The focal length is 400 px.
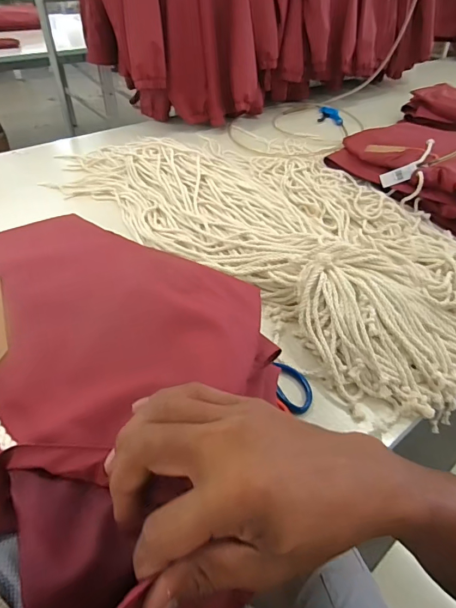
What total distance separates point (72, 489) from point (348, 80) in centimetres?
186.6

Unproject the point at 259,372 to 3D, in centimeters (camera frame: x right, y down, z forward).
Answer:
(3.2, 6.7, 40.8)

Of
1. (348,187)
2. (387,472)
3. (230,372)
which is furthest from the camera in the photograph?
(348,187)

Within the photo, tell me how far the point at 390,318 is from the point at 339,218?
333 mm

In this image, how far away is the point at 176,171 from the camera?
934mm

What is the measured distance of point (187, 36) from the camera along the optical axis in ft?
3.506

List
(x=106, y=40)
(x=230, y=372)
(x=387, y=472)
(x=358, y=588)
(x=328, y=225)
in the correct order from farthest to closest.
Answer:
1. (x=106, y=40)
2. (x=328, y=225)
3. (x=358, y=588)
4. (x=230, y=372)
5. (x=387, y=472)

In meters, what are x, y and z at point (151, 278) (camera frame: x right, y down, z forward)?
(-0.069, -0.024, 0.370)

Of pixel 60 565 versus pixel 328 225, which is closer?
pixel 60 565

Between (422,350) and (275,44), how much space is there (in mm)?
1060

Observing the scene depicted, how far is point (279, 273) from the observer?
0.680 m

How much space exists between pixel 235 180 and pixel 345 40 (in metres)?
0.822

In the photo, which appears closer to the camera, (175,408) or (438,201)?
(175,408)

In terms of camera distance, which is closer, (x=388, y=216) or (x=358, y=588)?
(x=358, y=588)

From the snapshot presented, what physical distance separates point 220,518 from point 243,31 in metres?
1.268

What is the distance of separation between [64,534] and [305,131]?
1262 mm

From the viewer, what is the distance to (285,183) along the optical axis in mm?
965

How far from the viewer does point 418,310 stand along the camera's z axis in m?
0.609

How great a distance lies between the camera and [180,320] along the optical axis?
1.146ft

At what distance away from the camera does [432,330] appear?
60.1cm

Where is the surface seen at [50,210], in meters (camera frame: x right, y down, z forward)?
(-0.401, -0.216, 0.919)

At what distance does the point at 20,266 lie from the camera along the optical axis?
396mm

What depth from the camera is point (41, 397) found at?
1.030 feet
